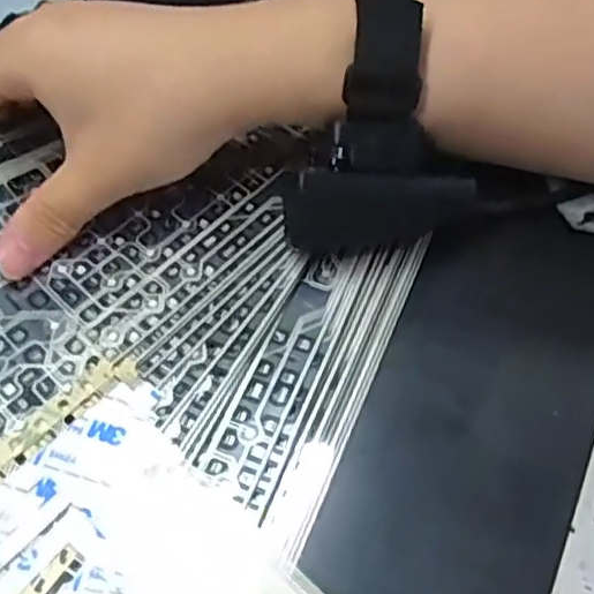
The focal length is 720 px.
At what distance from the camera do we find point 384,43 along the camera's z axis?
0.803 ft

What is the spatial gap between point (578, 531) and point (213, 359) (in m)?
0.130

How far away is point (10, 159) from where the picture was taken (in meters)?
0.297

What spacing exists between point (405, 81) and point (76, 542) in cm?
18.4

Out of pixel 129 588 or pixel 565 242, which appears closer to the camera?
pixel 129 588

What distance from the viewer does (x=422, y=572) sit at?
8.92 inches

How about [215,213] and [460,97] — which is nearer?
[460,97]

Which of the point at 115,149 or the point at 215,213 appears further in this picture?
the point at 215,213

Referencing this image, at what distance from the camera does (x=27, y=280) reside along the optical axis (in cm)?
27.8

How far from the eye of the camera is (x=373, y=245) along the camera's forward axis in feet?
0.906

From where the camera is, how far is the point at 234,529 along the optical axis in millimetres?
229

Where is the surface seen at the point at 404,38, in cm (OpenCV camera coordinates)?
(3.7, -8.9, 24.2)

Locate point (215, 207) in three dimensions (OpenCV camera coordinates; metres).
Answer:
(-0.034, -0.037, 0.296)

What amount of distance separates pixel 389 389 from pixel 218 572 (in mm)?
81

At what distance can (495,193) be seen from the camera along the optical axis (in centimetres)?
28.8

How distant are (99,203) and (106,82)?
46 mm

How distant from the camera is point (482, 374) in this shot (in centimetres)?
25.8

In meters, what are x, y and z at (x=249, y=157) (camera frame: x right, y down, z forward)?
(-0.021, -0.061, 0.310)

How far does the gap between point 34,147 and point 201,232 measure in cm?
8.6

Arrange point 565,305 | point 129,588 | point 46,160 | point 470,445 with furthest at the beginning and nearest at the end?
1. point 46,160
2. point 565,305
3. point 470,445
4. point 129,588

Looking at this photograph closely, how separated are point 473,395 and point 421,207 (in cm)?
7.0

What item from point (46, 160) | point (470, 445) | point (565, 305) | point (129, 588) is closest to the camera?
point (129, 588)

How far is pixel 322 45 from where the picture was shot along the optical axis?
24.8cm
